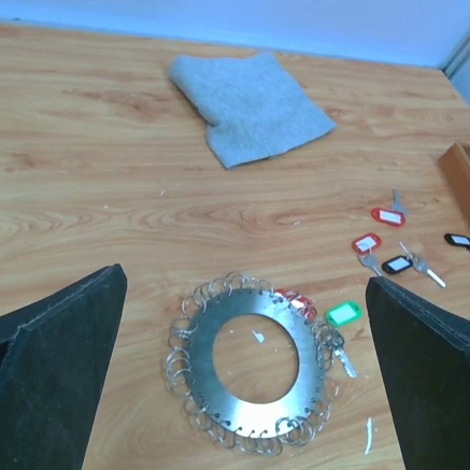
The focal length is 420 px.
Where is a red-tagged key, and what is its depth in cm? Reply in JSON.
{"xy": [383, 215], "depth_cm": 56.9}
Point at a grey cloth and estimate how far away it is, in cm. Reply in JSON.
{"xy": [256, 109], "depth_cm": 58.2}
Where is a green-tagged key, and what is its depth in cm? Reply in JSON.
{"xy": [347, 312], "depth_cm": 46.2}
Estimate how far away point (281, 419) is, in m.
0.373
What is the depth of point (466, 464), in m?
0.082
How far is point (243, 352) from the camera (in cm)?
40.1
